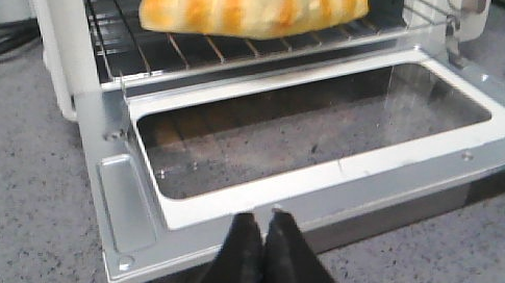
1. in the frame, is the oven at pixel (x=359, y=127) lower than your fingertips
no
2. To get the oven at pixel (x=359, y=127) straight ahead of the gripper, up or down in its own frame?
down
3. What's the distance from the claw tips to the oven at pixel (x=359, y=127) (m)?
0.275
